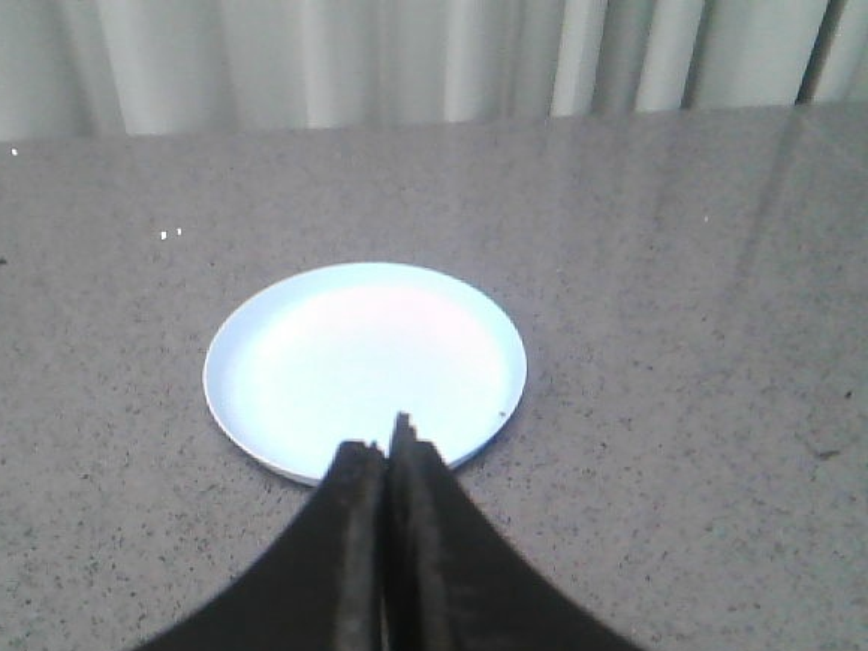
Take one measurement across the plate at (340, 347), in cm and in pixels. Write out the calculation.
Physical size ~ 18.2 cm
Edges: (204, 390), (523, 349)
Size in the image = sqrt((523 - 204)**2 + (390 - 349)**2) = 322 px
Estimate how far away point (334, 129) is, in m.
0.70
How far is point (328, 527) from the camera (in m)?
0.09
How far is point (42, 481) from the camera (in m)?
0.38
